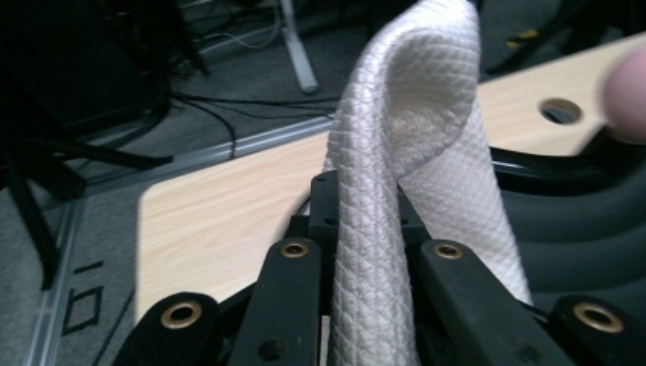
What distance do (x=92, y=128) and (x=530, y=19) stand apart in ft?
6.585

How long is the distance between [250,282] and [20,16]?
4.056 ft

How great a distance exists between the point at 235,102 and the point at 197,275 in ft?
3.973

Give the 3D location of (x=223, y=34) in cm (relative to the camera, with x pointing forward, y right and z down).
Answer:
(177.1, -53.5, -80.2)

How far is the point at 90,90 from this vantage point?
49.43 inches

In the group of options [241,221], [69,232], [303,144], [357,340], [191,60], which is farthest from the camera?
[191,60]

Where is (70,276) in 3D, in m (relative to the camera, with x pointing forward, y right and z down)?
(1.063, -0.817, 0.303)

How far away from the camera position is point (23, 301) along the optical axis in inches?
40.62

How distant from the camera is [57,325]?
97.8cm

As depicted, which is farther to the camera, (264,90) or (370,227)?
(264,90)

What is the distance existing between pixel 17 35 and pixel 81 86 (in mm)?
224

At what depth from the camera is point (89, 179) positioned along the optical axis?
1287 millimetres

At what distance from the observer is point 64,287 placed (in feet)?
3.426

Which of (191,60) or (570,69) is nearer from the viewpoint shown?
(570,69)

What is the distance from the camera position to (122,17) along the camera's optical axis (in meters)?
1.483

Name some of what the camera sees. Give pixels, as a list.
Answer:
- cloth (444, 192)

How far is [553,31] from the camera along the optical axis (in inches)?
47.56

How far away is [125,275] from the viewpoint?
1046 millimetres
